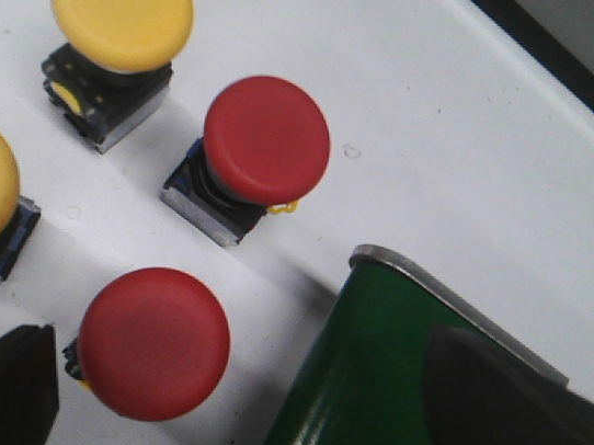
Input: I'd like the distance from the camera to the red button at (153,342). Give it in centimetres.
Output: The camera is 13.6 cm from the red button at (153,342).
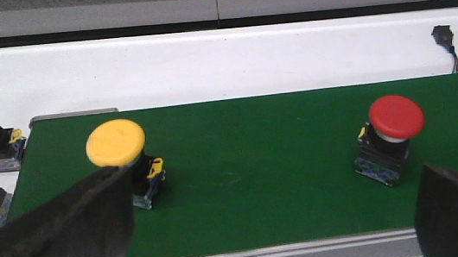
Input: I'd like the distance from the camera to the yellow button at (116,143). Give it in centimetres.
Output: The camera is 27.9 cm from the yellow button at (116,143).
